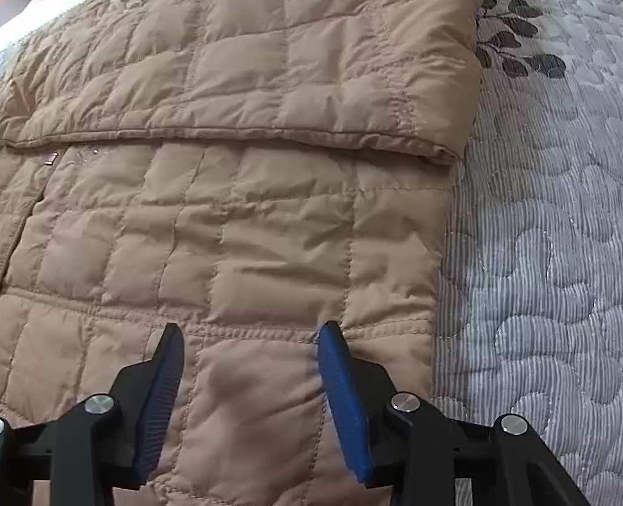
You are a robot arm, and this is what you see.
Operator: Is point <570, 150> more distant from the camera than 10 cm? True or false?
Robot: True.
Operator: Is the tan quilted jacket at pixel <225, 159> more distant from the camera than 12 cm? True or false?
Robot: True.
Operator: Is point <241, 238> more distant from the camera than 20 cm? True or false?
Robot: False.
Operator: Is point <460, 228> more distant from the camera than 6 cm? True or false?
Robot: True.
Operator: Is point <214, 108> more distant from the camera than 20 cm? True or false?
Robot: False.
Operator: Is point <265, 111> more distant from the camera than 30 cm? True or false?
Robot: False.
